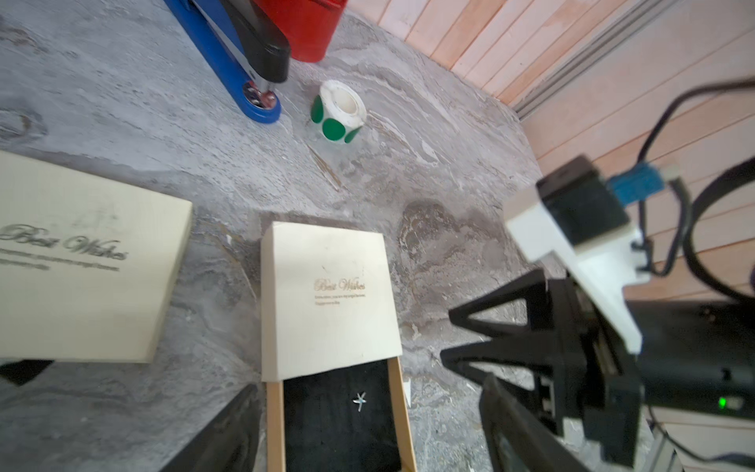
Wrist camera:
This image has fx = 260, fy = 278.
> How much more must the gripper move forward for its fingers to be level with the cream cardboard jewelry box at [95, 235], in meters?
about 0.049 m
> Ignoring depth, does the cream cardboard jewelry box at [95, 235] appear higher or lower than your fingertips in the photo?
higher
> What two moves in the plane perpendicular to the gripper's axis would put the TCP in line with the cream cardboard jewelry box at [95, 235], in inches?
5.0 in left / 1.4 in up
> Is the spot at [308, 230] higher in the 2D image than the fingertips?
yes
